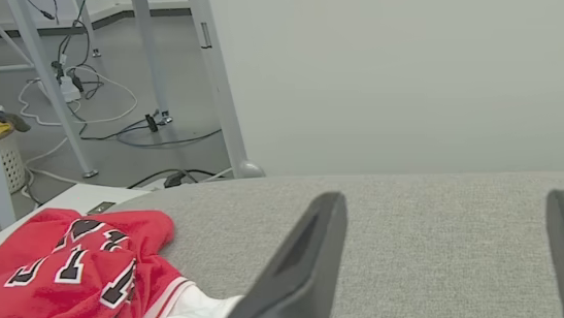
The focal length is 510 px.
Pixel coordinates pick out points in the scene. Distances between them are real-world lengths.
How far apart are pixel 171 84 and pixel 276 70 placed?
1471mm

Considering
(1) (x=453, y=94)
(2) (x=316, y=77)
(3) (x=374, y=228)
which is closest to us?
(3) (x=374, y=228)

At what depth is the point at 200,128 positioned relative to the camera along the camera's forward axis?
1.672 metres

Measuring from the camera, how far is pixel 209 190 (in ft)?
1.723

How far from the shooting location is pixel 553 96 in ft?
1.962

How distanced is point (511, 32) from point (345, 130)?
0.269m

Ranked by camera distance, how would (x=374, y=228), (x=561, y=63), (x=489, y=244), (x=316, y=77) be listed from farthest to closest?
(x=316, y=77)
(x=561, y=63)
(x=374, y=228)
(x=489, y=244)

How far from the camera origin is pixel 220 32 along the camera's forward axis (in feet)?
2.382

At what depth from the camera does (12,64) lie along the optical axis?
265.2 centimetres

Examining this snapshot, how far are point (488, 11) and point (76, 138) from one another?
1.140 m

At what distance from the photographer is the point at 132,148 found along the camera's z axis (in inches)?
63.48

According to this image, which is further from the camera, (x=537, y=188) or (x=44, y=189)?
(x=44, y=189)

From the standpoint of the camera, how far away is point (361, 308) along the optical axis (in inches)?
12.30

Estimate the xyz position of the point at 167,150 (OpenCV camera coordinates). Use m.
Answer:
(-0.309, -0.024, 1.563)

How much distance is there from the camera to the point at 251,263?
0.383 meters

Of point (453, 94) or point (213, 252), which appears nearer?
point (213, 252)

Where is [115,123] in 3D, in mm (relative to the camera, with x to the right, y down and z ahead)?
(-506, -112, 1797)

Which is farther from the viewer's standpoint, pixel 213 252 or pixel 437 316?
pixel 213 252

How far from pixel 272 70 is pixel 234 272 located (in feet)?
1.320

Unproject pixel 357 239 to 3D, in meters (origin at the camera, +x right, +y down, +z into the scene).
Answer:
(0.056, 0.060, 0.379)

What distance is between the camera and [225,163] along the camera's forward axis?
141.9 cm

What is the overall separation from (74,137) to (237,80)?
81.0 centimetres

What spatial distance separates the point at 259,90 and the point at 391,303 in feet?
1.600
